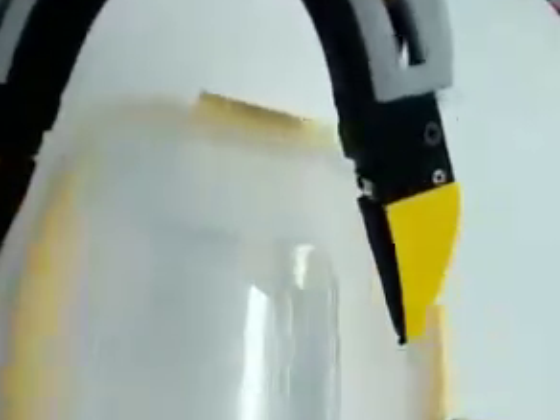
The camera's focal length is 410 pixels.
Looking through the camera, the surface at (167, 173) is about 23 cm away.
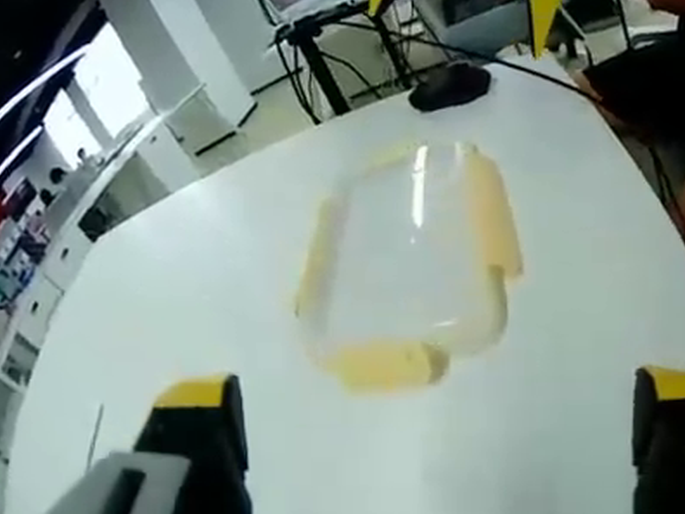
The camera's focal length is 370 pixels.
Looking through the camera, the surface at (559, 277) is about 18 cm away.
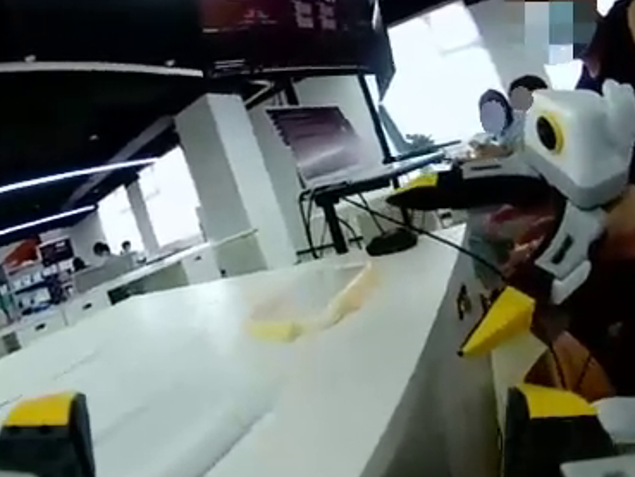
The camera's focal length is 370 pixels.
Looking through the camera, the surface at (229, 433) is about 23 cm away.
